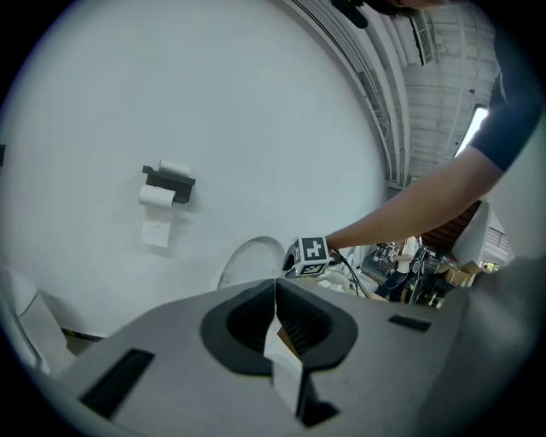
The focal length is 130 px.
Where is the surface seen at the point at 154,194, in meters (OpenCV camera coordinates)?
(-0.340, -0.070, 0.292)

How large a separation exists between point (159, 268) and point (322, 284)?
91.7 centimetres

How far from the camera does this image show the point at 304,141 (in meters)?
0.681

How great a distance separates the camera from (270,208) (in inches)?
26.84

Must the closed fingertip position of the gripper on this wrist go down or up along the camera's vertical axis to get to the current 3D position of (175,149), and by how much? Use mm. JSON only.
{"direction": "up", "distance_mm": 294}

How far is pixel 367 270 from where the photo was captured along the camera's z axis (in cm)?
244.1

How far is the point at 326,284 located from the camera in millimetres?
775

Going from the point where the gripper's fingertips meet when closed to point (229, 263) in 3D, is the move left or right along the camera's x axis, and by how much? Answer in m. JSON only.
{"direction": "left", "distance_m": 0.154}

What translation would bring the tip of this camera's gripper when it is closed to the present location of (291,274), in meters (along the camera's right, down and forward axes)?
(0.048, 0.113, 0.253)

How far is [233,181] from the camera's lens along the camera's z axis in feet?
1.710

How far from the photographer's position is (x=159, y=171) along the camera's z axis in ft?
0.990

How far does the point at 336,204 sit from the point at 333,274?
2.026 ft

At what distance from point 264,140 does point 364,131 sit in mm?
1453

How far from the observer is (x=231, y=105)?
0.405 meters

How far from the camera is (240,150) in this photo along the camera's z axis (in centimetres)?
49.4

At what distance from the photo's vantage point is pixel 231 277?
42.6 centimetres

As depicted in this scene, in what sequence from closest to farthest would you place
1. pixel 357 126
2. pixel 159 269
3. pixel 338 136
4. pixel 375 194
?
pixel 159 269 → pixel 338 136 → pixel 357 126 → pixel 375 194

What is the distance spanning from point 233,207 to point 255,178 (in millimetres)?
168

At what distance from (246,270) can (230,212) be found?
26.1 cm

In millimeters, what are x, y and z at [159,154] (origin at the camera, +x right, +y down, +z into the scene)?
(-384, -220, 328)

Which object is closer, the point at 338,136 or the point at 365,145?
the point at 338,136

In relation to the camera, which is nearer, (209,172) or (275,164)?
(209,172)

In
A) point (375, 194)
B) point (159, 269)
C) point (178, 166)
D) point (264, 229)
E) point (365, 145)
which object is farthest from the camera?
point (375, 194)

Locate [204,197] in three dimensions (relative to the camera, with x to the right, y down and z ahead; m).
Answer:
(-0.270, -0.083, 0.472)

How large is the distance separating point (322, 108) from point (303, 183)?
550 mm

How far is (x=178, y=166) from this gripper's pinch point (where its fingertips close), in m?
0.443

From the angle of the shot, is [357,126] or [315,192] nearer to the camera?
[315,192]
